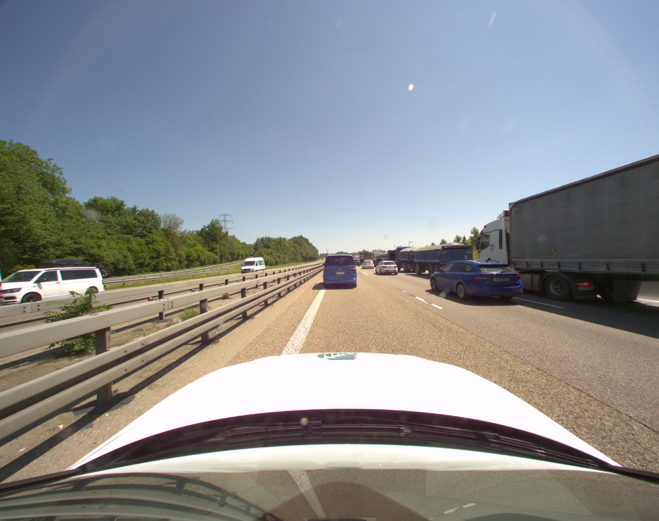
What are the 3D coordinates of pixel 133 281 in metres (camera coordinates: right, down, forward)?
(-21.18, 2.38, 25.99)

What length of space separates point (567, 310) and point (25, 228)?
42716 mm

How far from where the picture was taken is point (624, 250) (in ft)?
21.8

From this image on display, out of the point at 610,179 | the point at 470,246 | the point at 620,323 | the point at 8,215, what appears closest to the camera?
the point at 620,323

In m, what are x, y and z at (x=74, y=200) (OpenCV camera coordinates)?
(-42.04, -9.35, 39.86)

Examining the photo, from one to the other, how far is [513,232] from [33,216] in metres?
42.5

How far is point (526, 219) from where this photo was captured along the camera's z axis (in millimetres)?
10133

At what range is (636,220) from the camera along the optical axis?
6.35m

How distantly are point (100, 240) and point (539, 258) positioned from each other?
5214 cm

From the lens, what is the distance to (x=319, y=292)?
12.0 meters

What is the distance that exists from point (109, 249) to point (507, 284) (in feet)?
191

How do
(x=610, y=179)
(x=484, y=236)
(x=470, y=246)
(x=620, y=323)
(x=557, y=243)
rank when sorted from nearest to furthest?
(x=620, y=323) → (x=610, y=179) → (x=557, y=243) → (x=484, y=236) → (x=470, y=246)

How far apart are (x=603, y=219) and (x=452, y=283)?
4551mm

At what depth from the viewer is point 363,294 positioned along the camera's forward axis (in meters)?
10.9

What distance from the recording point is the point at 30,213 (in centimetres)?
2575

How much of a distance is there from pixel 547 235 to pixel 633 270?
112 inches

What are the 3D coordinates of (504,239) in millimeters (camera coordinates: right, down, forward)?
(7944, -883, 11474)

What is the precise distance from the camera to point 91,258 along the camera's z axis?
35.9m

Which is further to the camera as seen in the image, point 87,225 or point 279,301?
point 87,225

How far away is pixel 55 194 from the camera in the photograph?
34.4m

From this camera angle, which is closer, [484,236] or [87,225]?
[484,236]

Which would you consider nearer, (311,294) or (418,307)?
(418,307)

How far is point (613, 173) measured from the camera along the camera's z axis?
6.88 metres
